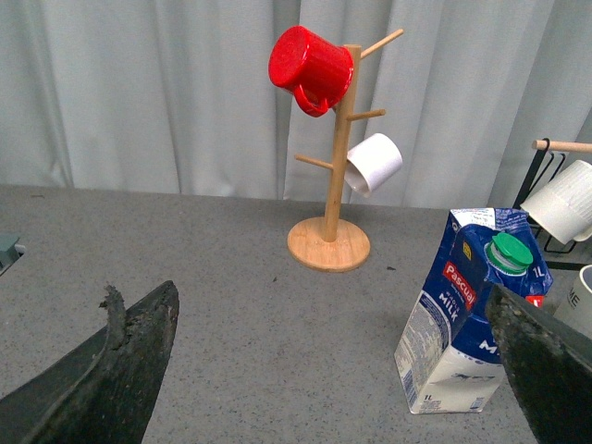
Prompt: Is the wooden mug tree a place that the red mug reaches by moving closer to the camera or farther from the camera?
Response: Farther

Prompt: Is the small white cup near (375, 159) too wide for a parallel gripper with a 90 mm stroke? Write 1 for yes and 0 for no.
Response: 0

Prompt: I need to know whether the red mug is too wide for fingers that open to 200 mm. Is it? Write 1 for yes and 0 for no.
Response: 0

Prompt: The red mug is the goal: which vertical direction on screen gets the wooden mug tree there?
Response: Up

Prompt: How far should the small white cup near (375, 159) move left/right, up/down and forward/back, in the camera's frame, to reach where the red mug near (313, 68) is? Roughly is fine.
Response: Left 89 mm / up 71 mm / back 120 mm

